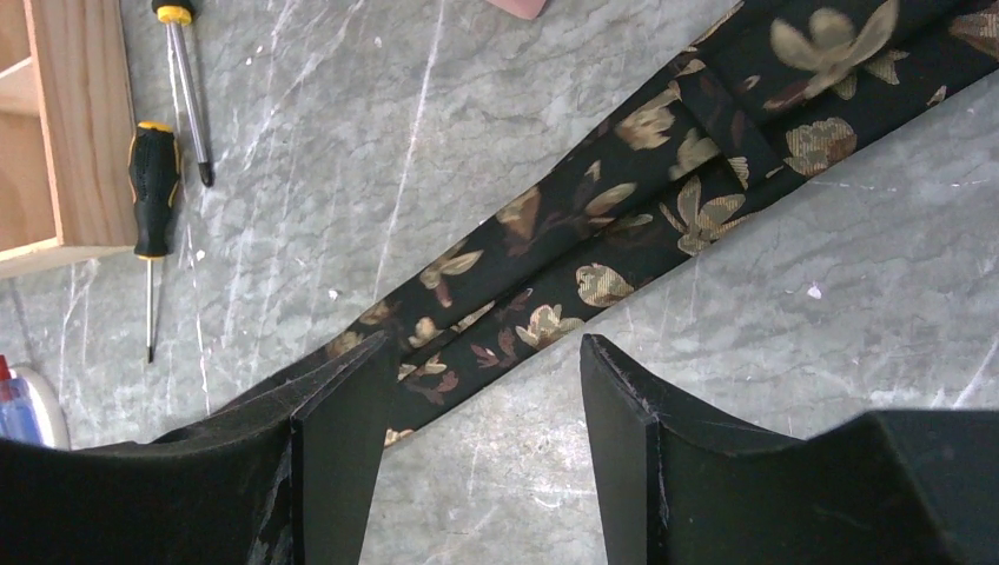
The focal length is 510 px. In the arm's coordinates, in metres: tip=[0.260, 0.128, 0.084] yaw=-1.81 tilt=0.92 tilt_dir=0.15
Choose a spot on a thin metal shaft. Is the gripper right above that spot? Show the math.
Thin metal shaft: at (174, 30)
Going straight down, the gripper lands at: (570, 319)
Offset right in the image ≈ -0.244 m
Offset up in the image ≈ 0.162 m
Image right, in the arm's axes = (cos(yaw), sin(yaw)) = (cos(-1.81), sin(-1.81)) = (-0.237, -0.972)
Image up, in the arm's axes = (-sin(yaw), cos(yaw)) = (0.972, -0.237)
Move = offset right × image right + offset up × image up = -0.244 × (-0.237, -0.972) + 0.162 × (0.972, -0.237) = (0.215, 0.199) m
Target = tip + move = (0.260, 0.128) + (0.215, 0.199) = (0.475, 0.327) m
Length of the move = √(0.215² + 0.199²) = 0.293 m
Lined up (within 0.02 m)? 0.293 ≥ 0.02, so no
